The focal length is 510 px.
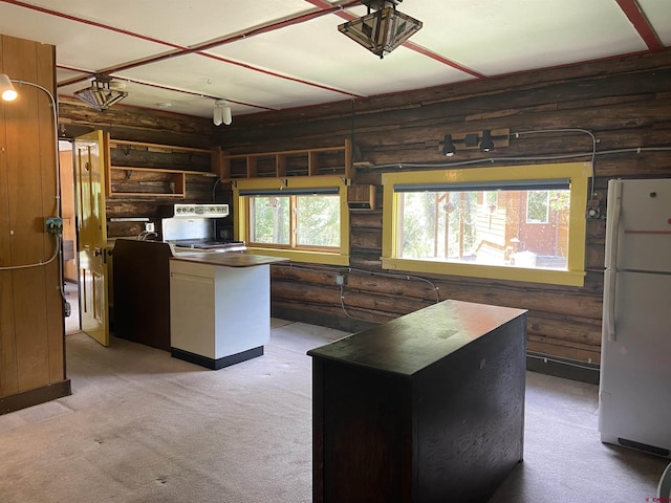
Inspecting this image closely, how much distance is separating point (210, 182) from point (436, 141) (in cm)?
317

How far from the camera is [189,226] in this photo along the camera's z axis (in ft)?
20.4

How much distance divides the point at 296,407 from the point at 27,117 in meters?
2.72

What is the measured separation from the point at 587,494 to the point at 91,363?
13.0ft

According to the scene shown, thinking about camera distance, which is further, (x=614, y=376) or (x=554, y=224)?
(x=554, y=224)

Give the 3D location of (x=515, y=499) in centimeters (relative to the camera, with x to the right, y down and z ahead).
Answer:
(90, 124, 255)

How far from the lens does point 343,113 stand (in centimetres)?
548

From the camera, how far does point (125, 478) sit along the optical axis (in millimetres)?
2699

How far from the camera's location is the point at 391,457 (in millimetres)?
1938

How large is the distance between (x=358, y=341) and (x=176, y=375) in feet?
8.06

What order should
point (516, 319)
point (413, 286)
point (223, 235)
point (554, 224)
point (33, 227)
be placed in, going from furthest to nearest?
point (223, 235) → point (413, 286) → point (554, 224) → point (33, 227) → point (516, 319)

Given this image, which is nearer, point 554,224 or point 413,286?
point 554,224

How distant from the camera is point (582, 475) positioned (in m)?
2.77

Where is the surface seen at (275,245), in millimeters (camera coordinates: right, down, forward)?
(-751, -72, 6328)

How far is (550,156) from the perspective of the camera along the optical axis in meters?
4.18

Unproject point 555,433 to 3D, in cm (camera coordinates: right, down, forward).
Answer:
(141, 117, 327)

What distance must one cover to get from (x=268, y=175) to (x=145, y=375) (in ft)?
9.41

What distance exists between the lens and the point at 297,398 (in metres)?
3.77

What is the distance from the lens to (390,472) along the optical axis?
6.36 feet

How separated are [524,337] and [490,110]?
7.79 ft

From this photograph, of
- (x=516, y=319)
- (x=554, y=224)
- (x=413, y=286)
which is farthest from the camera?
(x=413, y=286)

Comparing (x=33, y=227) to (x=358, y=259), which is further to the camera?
(x=358, y=259)

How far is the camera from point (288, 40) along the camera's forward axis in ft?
11.1
